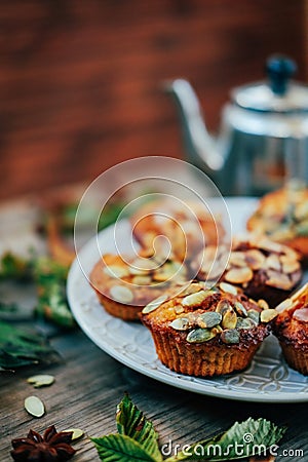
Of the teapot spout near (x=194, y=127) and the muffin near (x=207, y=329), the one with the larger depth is the teapot spout.
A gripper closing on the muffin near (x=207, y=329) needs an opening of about 7.0 centimeters.
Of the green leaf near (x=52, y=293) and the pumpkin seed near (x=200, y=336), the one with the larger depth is the green leaf.
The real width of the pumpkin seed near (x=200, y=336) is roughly 0.8 centimeters.
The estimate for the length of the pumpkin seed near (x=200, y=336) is 1.7 centimeters.
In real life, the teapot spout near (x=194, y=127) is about 8.6 centimeters long.
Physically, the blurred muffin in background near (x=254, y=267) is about 6.9 centimeters in length.
